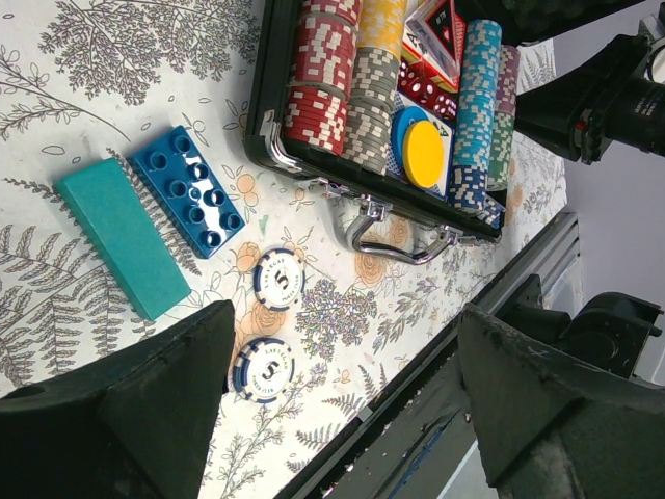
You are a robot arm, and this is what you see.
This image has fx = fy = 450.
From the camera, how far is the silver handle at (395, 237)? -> Approx. 37.7 centimeters.
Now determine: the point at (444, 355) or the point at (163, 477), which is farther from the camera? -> The point at (444, 355).
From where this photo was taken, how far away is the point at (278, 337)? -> Approx. 29.1 centimeters.
